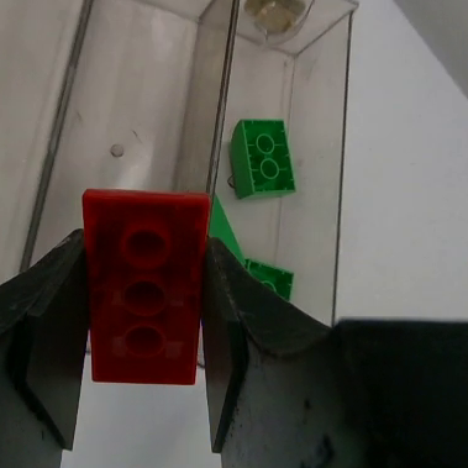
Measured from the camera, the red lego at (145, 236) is 12 cm away.
